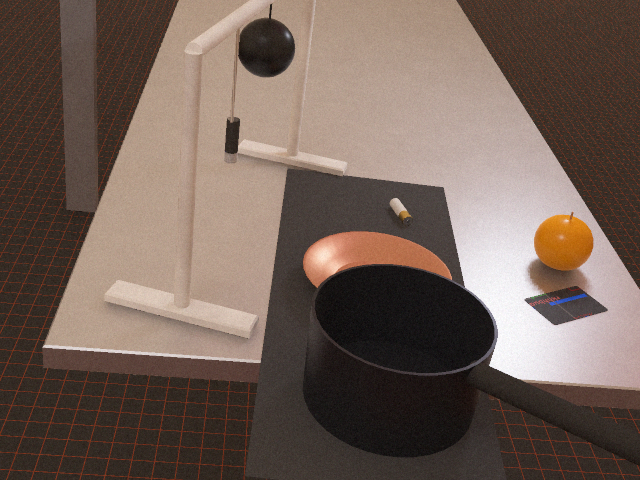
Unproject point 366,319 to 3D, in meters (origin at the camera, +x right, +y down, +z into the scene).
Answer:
(0.047, 0.081, 0.874)

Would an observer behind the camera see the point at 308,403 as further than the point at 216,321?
No

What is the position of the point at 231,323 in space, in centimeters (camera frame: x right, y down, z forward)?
(-9.0, 8.5, 87.4)

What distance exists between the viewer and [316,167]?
1225 millimetres

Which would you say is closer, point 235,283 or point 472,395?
point 472,395

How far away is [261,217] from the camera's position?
1.095 metres

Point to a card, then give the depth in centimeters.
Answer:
[565,305], 100.0 centimeters

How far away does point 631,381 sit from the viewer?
35.08 inches

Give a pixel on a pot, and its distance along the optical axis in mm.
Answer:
(419, 340), 880 mm

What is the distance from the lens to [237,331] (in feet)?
2.861

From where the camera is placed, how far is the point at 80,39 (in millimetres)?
2075

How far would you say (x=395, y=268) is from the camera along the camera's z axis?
0.848m

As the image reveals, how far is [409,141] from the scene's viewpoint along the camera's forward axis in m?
1.363

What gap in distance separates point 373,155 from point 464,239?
25.3cm

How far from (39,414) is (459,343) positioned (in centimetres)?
107.3

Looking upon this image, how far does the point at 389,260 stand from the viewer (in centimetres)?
102.6

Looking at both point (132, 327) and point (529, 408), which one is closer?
point (529, 408)

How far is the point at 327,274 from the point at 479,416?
10.03 inches

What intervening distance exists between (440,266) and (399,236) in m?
0.107
